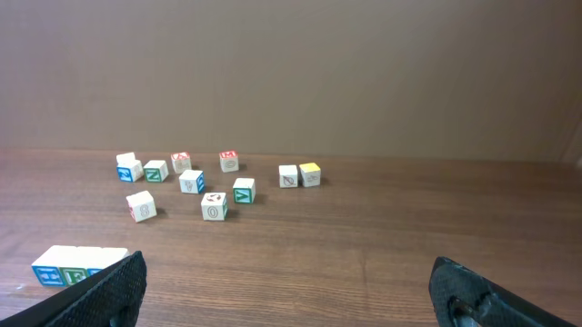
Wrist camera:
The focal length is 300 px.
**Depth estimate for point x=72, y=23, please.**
54.8 centimeters

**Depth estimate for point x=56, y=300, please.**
6.4 centimeters

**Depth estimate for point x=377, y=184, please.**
51.7 centimeters

